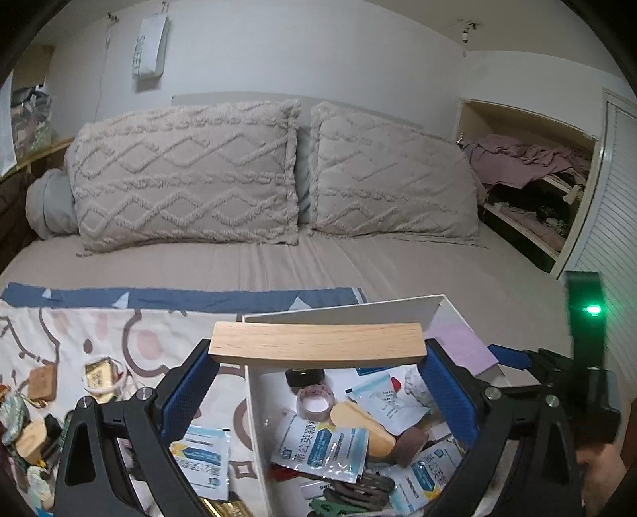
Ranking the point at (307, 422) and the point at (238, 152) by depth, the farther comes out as the point at (238, 152).
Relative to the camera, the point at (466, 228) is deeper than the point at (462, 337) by fifty-one centimetres.
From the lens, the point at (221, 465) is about nineteen centimetres away.
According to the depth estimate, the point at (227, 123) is forty-nine centimetres from the camera.
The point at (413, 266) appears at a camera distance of sixty centimetres.
